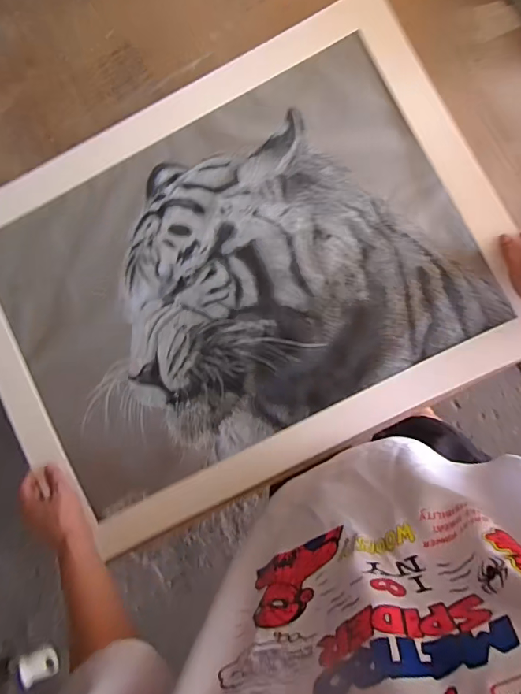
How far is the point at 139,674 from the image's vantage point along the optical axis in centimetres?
42.2

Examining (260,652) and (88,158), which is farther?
(88,158)

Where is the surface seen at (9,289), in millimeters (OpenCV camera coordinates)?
(-380, -95, 669)

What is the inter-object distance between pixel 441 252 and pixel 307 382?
0.871 ft

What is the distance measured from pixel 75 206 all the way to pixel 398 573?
0.609 metres

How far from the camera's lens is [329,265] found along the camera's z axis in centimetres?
64.0

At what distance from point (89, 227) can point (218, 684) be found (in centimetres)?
56.0

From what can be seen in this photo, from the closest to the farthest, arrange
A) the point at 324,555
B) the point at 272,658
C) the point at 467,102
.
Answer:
the point at 272,658 < the point at 324,555 < the point at 467,102

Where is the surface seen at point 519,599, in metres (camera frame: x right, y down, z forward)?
(0.166, 0.155, 0.318)

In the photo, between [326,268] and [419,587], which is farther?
[326,268]

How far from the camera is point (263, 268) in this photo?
646 millimetres

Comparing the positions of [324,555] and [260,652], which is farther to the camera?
[324,555]

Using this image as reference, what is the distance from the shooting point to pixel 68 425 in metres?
0.701

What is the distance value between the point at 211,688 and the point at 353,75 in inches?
26.87

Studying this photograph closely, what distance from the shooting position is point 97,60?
0.625 m

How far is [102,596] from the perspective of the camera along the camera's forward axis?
561 millimetres

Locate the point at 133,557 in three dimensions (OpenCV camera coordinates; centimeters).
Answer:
(-41.1, 65.1, 158.0)

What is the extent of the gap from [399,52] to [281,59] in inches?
6.55

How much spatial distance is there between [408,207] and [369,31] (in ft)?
0.845

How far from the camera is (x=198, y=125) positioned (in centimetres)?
61.4

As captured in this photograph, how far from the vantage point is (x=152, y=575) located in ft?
5.164

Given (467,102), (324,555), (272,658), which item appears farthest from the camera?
(467,102)

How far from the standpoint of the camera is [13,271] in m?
0.662
